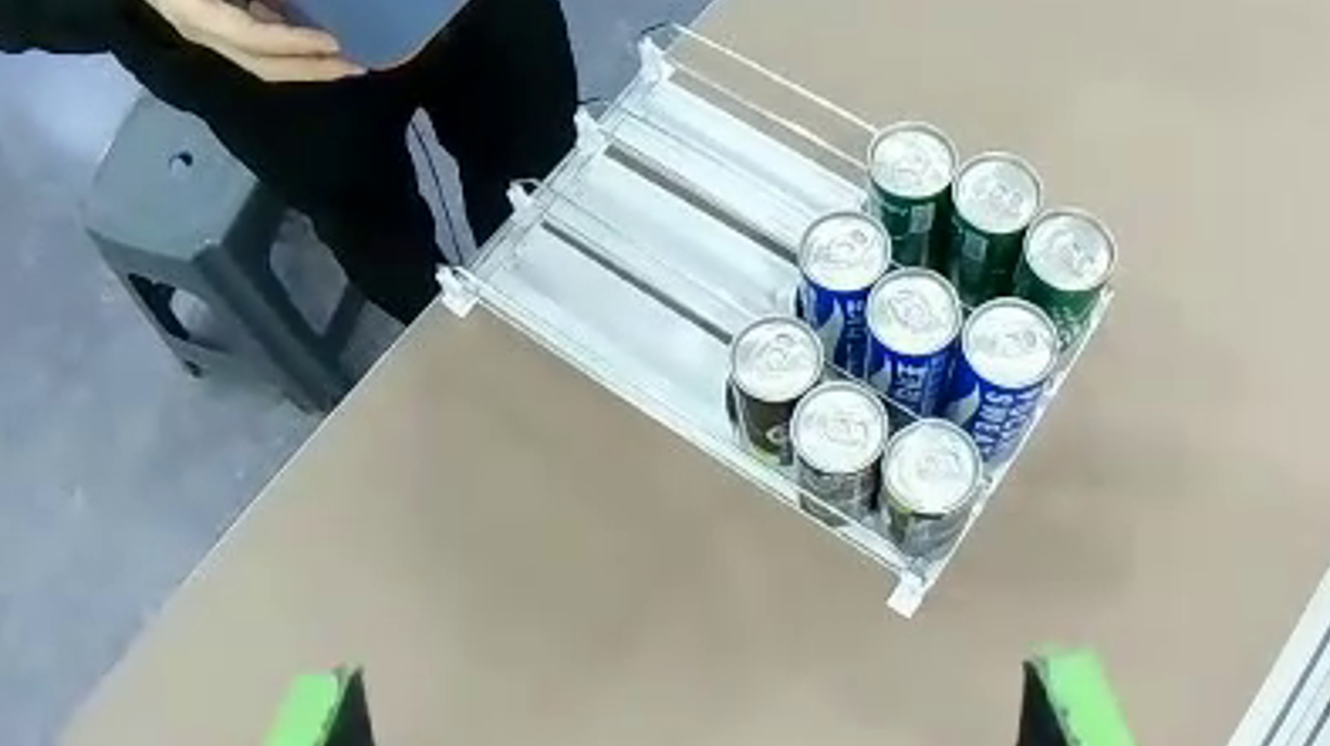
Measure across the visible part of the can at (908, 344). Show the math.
True span: about 4.7 cm
Edges: (869, 344), (956, 344)
Span in the image = 956 - 869 = 87 px
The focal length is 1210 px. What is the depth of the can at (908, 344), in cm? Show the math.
Distance from the camera = focal length * true span / span in the image = 1210 * 4.7 / 87 = 65.4 cm
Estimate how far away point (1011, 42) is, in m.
0.879
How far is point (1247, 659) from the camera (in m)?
0.677
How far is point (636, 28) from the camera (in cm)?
206.4
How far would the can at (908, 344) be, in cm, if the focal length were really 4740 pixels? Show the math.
Distance from the camera = focal length * true span / span in the image = 4740 * 4.7 / 87 = 256.1 cm
